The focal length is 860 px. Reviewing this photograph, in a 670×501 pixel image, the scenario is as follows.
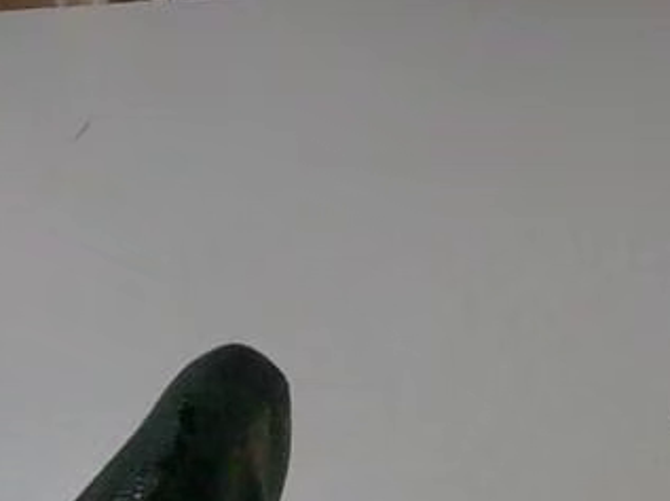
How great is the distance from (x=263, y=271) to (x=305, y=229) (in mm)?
34

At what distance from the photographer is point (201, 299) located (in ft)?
1.039

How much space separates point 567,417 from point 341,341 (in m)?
0.081

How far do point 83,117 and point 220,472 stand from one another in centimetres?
43.5

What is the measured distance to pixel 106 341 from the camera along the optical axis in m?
0.301

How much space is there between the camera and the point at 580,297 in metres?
0.292

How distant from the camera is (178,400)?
8.2cm

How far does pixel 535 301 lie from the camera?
0.958ft

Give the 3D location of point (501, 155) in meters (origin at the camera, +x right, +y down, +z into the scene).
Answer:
(0.077, -0.044, 0.396)

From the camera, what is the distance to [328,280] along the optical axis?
12.53 inches

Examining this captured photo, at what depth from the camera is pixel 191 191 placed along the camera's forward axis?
393mm

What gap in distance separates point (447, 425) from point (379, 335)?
50 mm

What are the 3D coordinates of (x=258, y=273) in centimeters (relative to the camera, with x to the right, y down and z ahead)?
(-2.8, 0.9, 32.7)

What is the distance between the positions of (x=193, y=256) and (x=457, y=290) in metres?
0.106

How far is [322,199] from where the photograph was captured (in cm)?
37.5

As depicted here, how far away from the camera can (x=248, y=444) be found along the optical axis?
83 mm

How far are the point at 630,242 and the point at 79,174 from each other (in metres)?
0.253

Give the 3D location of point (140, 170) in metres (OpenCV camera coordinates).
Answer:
(-0.090, -0.037, 0.418)
